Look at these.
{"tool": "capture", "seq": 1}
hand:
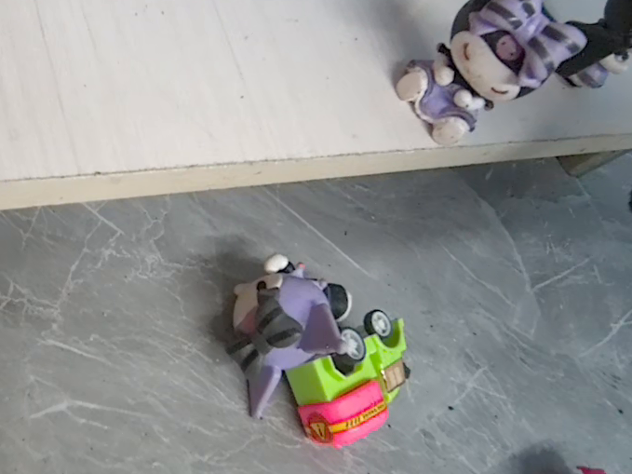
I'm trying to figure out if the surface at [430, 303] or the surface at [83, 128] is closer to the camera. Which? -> The surface at [83, 128]
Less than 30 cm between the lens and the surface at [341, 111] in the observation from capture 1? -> Yes
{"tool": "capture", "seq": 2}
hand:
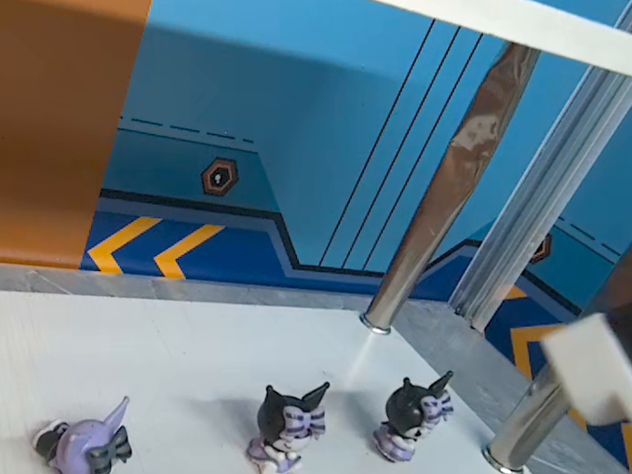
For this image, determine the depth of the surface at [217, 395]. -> 45.7 cm
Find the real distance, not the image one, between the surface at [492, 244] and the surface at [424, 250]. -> 38.6 cm
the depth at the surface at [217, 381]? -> 47.1 cm
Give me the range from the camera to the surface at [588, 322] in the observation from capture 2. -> 25.3 cm
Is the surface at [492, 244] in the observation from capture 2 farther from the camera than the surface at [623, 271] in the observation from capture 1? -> Yes
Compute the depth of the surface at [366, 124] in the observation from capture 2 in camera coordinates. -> 78.1 cm
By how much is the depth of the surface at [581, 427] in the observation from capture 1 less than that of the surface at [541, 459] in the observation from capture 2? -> 35.6 cm
